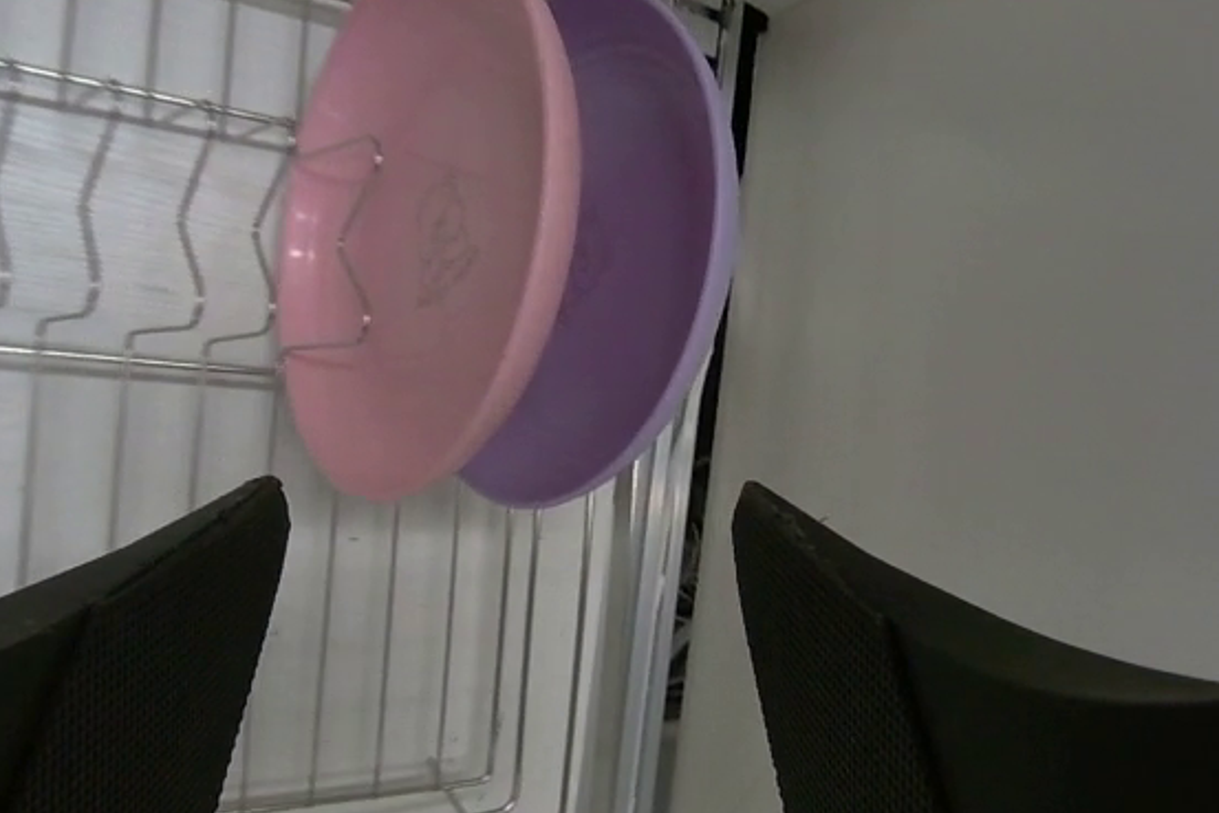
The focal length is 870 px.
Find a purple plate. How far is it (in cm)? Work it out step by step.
Position in the image: (657, 223)
Opposite edges: (575, 497), (664, 5)
Size in the image = √((664 − 575)² + (497 − 5)²) = 500 px
True size ≈ 16.4 cm
Depth = focal length × true size ÷ size in the image = 870 × 16.4 ÷ 500 = 28.5 cm
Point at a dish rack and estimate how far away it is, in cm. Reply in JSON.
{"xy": [80, 49], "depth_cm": 35.1}
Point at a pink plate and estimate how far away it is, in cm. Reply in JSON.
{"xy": [437, 170], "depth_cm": 31.5}
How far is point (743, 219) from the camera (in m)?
0.567
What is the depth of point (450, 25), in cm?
29.4
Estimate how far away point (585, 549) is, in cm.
47.5
